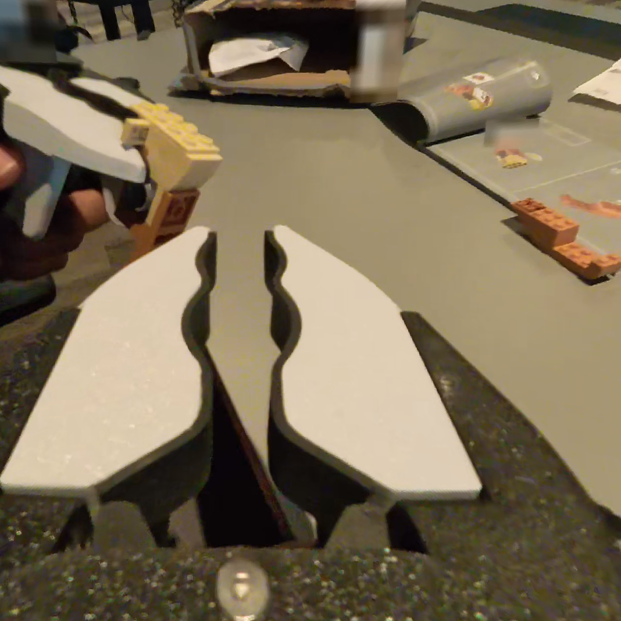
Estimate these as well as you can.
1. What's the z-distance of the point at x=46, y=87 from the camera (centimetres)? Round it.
16cm
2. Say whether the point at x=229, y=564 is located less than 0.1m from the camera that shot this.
Yes
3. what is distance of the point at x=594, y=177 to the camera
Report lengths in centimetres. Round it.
38cm
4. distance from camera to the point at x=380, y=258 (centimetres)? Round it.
32cm
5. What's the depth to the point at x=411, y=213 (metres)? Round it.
0.36m
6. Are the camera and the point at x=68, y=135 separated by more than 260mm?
No
